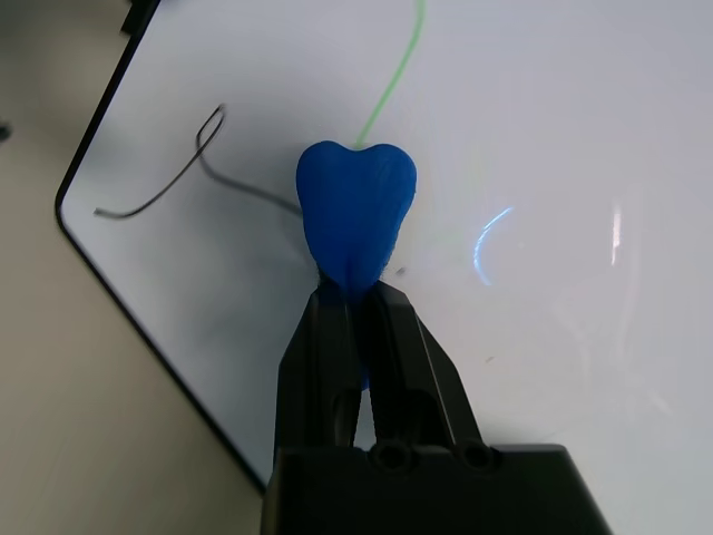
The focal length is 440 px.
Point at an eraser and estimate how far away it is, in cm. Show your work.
Pixel: (357, 216)
Opposite edges: (349, 296), (357, 151)
Size in pixels = √((357 - 349)² + (296 - 151)²) = 145 px
Actual size ≈ 4.0 cm
Distance from the camera = focal length · actual size / size in pixels = 440 · 4.0 / 145 = 12.1 cm
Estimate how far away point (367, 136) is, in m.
0.15
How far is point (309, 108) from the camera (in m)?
0.16
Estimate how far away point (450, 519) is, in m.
0.06
